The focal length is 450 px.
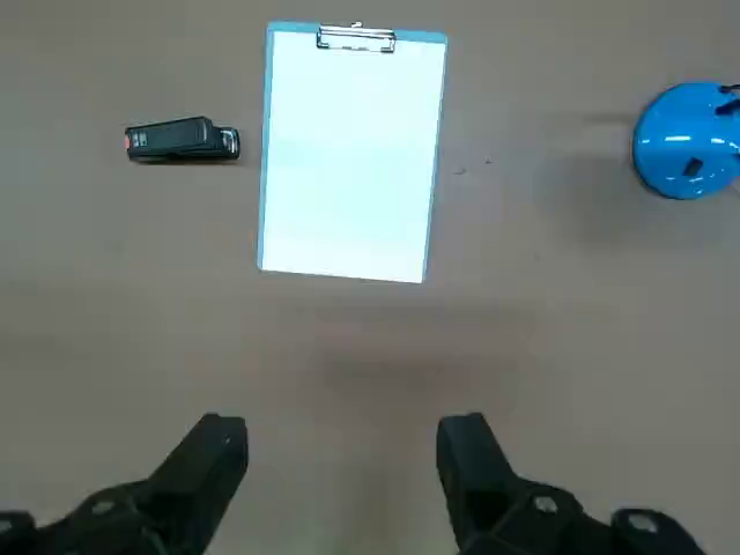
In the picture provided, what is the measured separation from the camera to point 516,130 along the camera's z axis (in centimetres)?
55.6

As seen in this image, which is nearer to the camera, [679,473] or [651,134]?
[651,134]

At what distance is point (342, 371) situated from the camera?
612 millimetres

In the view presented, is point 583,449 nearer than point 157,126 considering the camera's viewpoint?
No

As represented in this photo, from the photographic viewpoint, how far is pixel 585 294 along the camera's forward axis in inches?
23.03

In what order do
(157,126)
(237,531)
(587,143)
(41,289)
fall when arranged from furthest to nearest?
(237,531) > (41,289) > (587,143) > (157,126)

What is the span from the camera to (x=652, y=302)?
0.584 m

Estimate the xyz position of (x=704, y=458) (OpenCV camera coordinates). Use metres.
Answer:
(0.460, 0.245, 0.616)

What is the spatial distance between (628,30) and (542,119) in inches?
5.56

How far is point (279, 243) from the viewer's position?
1.924 feet

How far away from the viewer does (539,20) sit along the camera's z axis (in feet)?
1.754

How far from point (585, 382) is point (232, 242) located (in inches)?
20.06

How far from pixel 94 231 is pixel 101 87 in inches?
7.30

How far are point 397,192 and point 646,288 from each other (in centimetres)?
35.0

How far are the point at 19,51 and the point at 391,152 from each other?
48.6 centimetres

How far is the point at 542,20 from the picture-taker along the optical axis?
535 mm

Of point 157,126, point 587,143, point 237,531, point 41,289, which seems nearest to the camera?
point 157,126

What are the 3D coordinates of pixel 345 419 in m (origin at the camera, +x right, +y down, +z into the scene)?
(-0.040, 0.191, 0.623)

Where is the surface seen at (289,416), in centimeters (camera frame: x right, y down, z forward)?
(-11.7, 18.8, 62.5)

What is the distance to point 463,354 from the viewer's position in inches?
23.73

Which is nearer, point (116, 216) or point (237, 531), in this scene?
point (116, 216)

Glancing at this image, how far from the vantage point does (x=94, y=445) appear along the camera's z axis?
25.26 inches

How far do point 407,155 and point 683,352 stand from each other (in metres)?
0.452
